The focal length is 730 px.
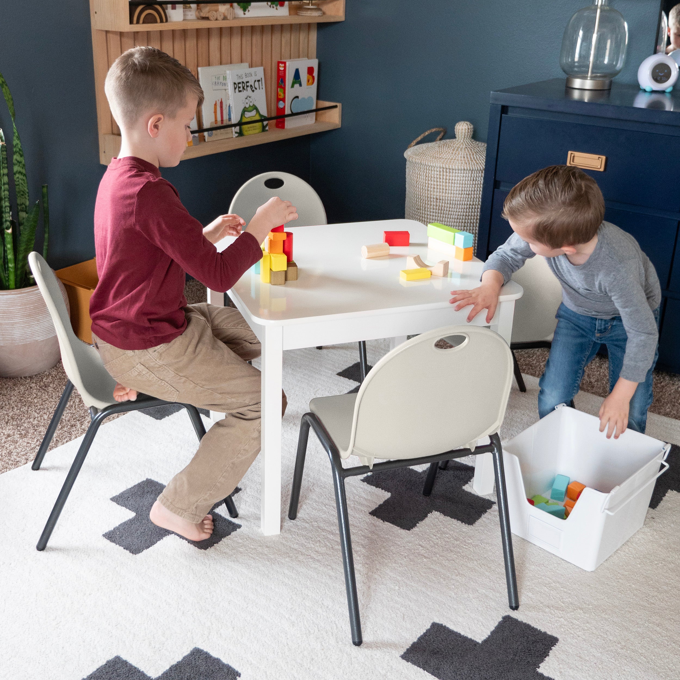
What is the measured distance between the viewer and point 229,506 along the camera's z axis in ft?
6.15

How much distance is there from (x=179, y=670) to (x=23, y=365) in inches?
59.0

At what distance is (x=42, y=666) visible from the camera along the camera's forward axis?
1438 mm

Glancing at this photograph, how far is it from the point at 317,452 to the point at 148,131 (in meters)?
1.06

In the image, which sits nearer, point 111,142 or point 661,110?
point 661,110

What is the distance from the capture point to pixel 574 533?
5.66 ft

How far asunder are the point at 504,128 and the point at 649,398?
1.24 meters

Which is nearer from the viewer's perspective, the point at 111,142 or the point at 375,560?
the point at 375,560

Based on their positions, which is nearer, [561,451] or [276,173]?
[561,451]

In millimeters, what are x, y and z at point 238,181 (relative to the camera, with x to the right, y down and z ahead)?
(-507, -794, 3654)

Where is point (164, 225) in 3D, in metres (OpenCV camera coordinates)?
(-0.36, -0.23, 1.48)

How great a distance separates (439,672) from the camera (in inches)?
57.2

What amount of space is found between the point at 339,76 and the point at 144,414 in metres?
2.21

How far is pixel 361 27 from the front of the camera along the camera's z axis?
3.58 meters

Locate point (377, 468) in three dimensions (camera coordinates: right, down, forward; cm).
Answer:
(8, 27, 150)

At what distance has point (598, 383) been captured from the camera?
269 centimetres

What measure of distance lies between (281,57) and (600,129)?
174 cm

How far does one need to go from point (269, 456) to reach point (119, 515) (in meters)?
0.46

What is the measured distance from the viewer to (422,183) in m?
3.24

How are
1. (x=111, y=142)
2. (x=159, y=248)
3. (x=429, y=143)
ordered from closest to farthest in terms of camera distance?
1. (x=159, y=248)
2. (x=111, y=142)
3. (x=429, y=143)

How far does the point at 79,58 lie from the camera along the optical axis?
9.00 ft

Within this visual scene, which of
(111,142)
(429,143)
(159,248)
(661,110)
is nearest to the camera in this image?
(159,248)

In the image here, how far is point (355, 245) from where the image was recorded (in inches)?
80.5
